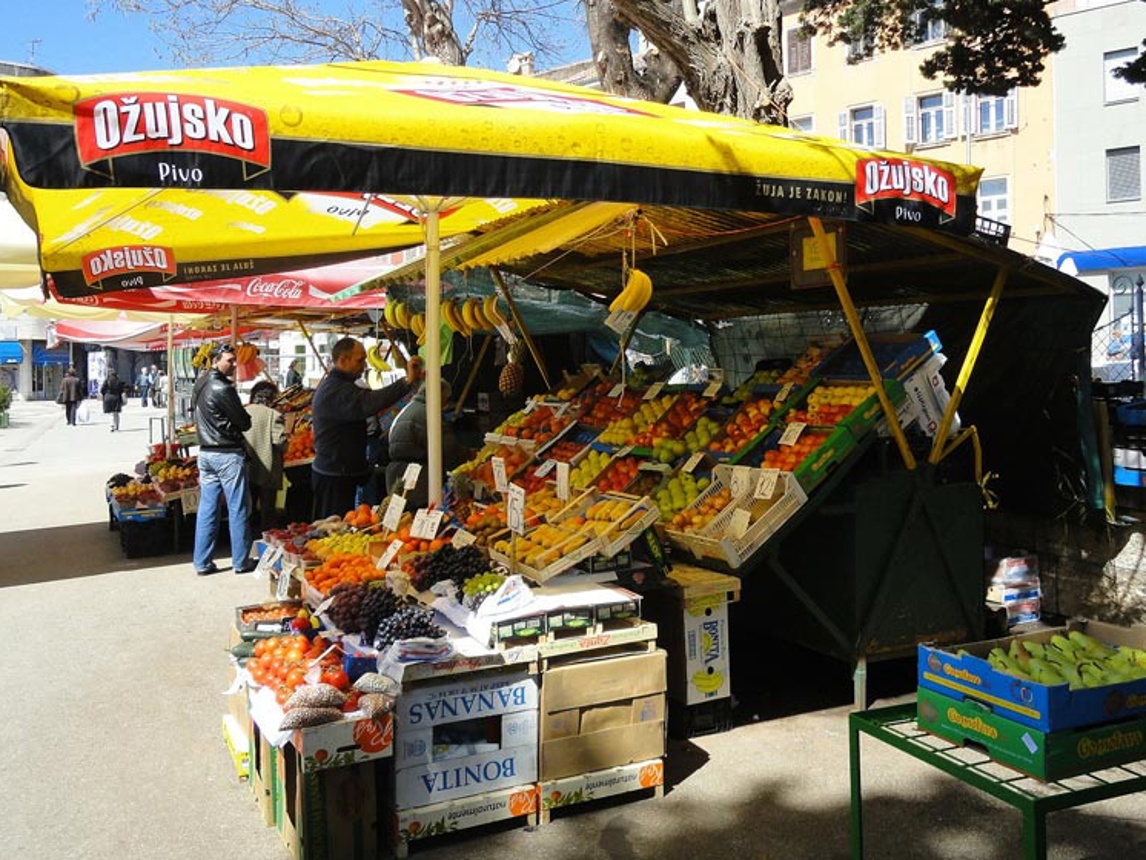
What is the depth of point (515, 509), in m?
4.805
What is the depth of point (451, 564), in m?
4.660
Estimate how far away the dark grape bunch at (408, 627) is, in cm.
399.2
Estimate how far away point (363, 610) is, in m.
4.223
